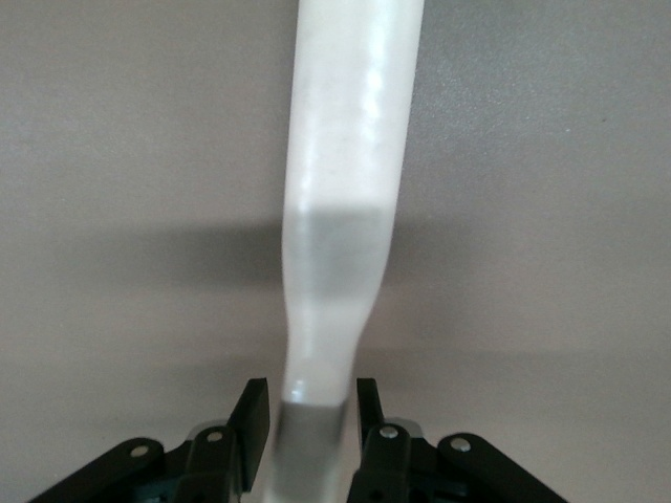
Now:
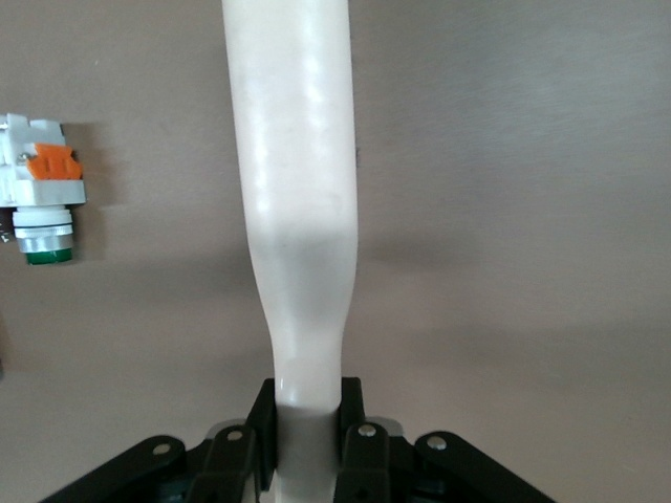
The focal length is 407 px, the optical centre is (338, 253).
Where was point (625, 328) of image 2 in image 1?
[20, 336]
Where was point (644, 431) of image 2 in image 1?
[54, 435]
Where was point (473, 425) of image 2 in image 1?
out of view
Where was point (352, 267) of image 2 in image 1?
moved
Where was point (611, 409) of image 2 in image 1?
[24, 413]
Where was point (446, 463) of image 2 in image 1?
on the gripper
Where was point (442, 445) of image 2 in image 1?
on the gripper
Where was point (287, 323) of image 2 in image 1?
moved
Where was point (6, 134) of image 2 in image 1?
out of view
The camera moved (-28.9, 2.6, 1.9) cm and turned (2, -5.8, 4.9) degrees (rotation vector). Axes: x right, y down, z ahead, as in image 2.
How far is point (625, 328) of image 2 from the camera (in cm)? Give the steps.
In image 1: (20, 336)
Lens distortion: small
With the camera's turn undone = (20, 336) rotated by (-2, 5.8, -4.9) degrees = (87, 368)
Shift in x = 87 - 625 = -538 px
Pixels from centre = 87 - 338 = -251 px
Depth = (focal length × move right - pixels from centre × move ahead) / shift = (407 × (-28.9) - (-251) × 1.9) / (-538) = (-11762.3 - (-476.9)) / (-538) = -11285.4 / (-538) = 21.0 cm
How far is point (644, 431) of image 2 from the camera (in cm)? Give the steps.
In image 1: (54, 435)
Lens distortion: small
With the camera's turn undone = (54, 435) rotated by (-2, 5.8, -4.9) degrees = (123, 462)
Shift in x = 123 - 644 = -521 px
Pixels from centre = 123 - 338 = -215 px
Depth = (focal length × move right - pixels from centre × move ahead) / shift = (407 × (-28.9) - (-215) × 1.9) / (-521) = (-11762.3 - (-408.5)) / (-521) = -11353.8 / (-521) = 21.8 cm
